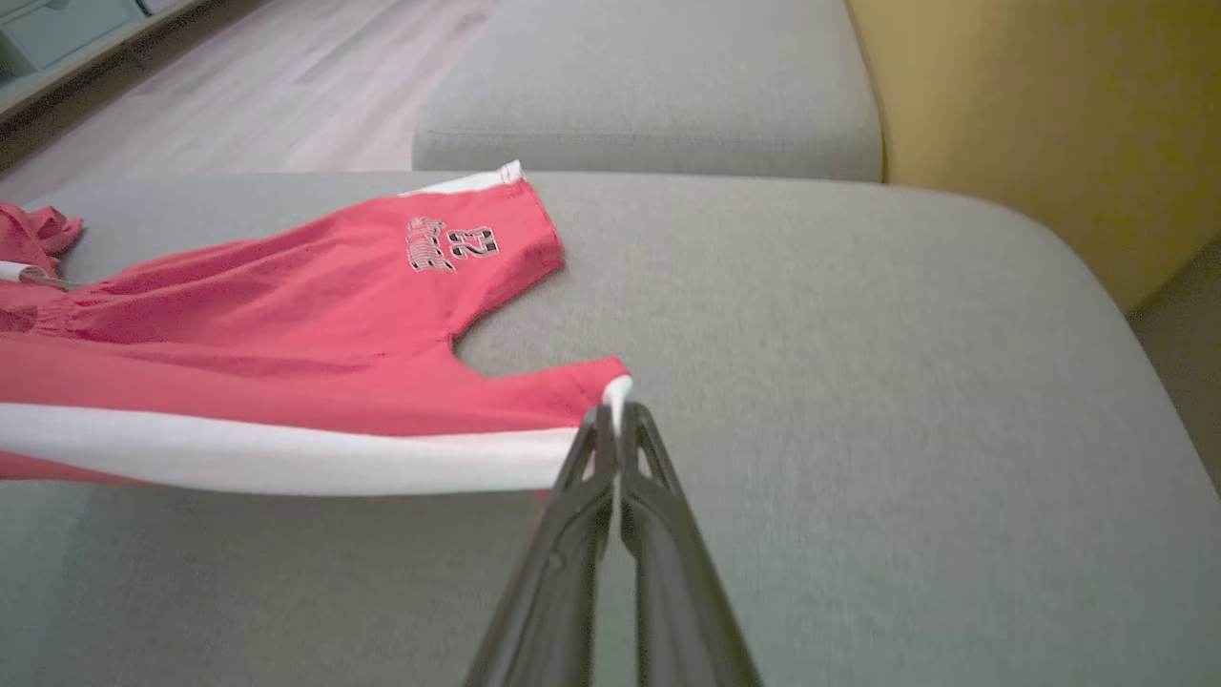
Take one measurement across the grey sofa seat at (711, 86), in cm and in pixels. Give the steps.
True span ~ 51.0 cm
Edge pixels: (443, 80), (871, 91)
Span in the image = sqrt((871 - 443)**2 + (91 - 80)**2) = 428 px
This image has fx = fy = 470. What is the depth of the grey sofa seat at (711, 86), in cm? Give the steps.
Depth = focal length * true span / span in the image = 470 * 51.0 / 428 = 56.0 cm
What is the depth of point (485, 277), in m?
0.302
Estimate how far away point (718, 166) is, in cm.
51.0
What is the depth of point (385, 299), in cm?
29.9
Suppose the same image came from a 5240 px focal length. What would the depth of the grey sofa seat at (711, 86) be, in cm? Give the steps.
Depth = focal length * true span / span in the image = 5240 * 51.0 / 428 = 624.4 cm
